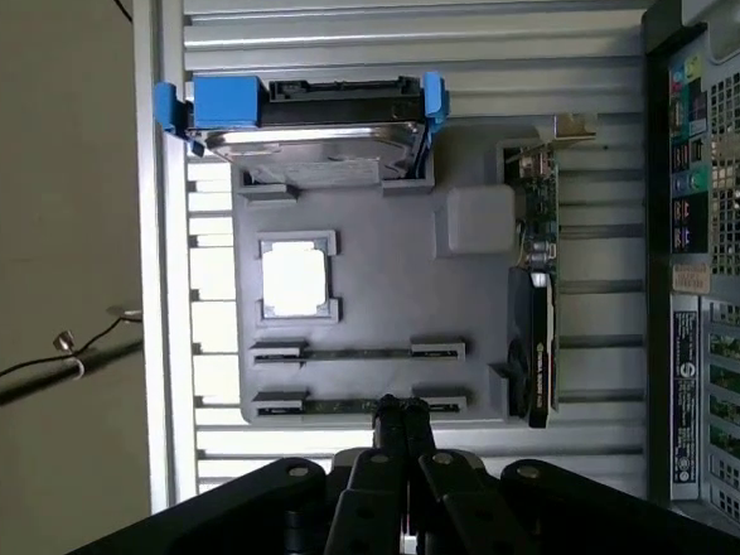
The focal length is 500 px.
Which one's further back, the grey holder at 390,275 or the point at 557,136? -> the grey holder at 390,275
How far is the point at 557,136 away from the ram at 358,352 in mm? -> 191 millimeters
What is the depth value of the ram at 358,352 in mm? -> 346 millimeters
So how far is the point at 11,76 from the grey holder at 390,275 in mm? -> 1383 millimeters
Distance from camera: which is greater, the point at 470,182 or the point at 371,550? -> the point at 470,182
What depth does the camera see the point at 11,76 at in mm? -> 1239 millimeters
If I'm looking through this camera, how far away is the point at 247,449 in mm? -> 366 millimeters
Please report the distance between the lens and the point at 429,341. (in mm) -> 347 millimeters
